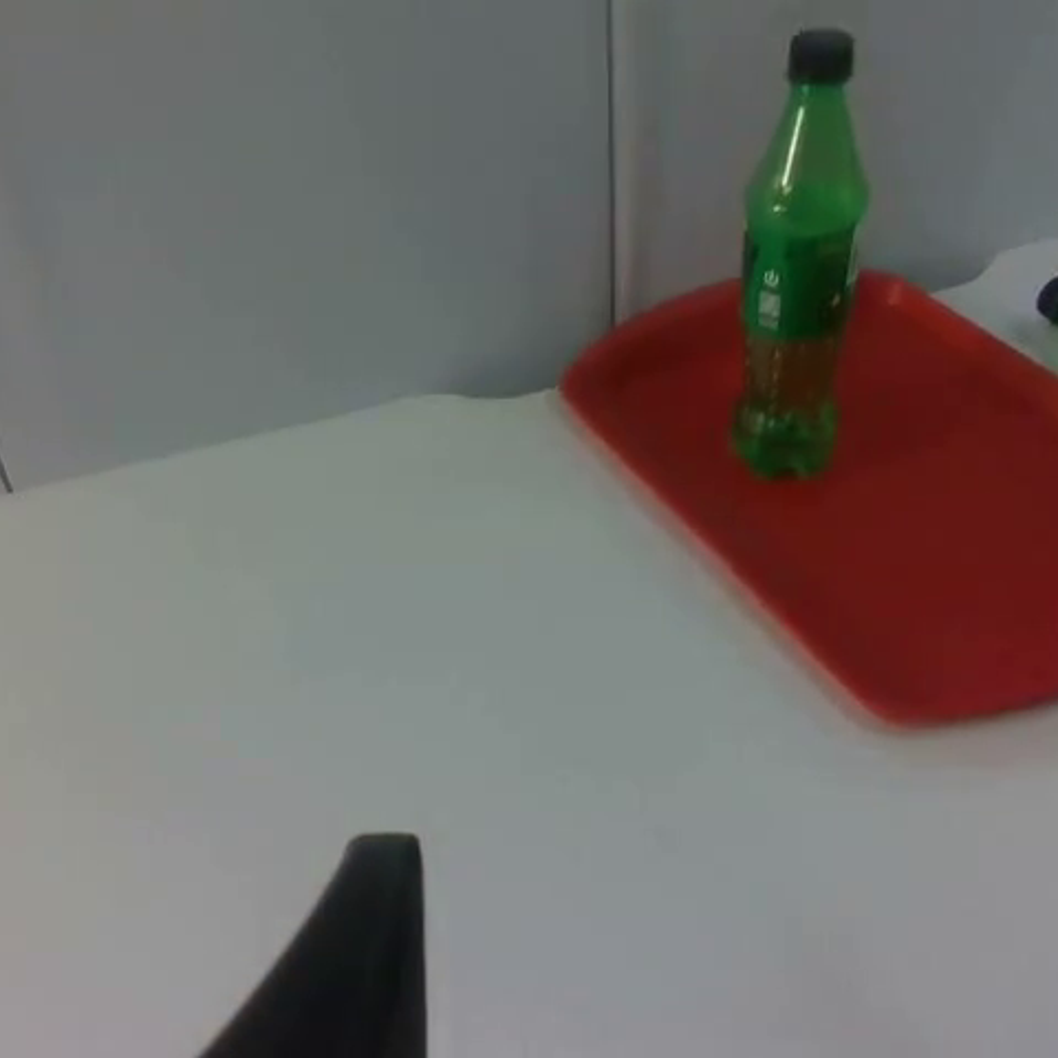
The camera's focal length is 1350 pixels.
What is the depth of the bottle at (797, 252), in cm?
66.3
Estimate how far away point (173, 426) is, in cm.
82.5
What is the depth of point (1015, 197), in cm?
92.5
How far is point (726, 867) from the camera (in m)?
0.563
